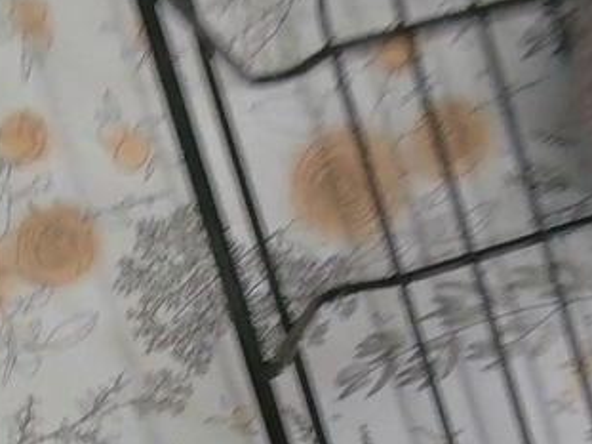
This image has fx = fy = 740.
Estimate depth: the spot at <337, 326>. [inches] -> Around 10.6 in.
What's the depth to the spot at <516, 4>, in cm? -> Roughly 27.6 cm.
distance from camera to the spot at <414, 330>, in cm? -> Maybe 26.9 cm.
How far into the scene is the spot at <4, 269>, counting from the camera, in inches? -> I'd say 10.6 in.
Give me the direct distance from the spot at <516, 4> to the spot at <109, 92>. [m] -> Just about 0.153 m.
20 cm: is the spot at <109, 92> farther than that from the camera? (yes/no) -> Yes.
